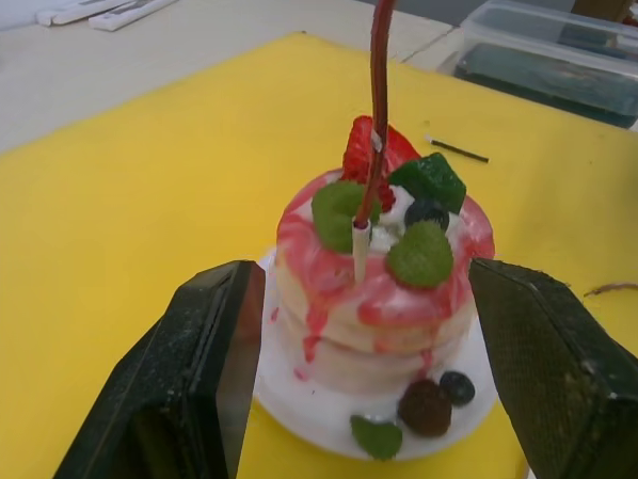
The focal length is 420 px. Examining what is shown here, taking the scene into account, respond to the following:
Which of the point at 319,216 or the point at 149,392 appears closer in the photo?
the point at 149,392

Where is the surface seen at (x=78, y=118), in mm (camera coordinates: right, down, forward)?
(-186, -93, 328)

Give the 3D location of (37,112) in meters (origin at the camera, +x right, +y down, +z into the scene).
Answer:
(-0.224, -0.101, 0.337)

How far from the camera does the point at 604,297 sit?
8.47 inches

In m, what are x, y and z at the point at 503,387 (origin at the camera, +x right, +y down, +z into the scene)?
(0.037, 0.030, 0.084)

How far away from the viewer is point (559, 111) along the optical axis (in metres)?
0.380

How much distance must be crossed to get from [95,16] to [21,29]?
82 mm

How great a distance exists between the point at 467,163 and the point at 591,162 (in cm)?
10.2

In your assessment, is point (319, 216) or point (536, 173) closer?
point (319, 216)

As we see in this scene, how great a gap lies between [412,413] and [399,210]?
0.070m

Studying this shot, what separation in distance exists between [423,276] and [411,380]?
4.6 centimetres

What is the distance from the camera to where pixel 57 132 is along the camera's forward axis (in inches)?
11.88

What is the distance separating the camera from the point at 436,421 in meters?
0.144

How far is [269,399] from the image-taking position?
0.511 ft

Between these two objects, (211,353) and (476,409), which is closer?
(211,353)

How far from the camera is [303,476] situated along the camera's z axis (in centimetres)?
14.5

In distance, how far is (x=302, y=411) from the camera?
152 mm

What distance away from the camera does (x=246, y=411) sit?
0.076 meters

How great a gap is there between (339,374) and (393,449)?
3.0 cm

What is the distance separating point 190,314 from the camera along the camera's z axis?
2.72 inches

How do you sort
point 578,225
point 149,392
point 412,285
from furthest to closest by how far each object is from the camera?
point 578,225
point 412,285
point 149,392

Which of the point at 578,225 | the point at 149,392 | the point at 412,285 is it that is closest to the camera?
the point at 149,392
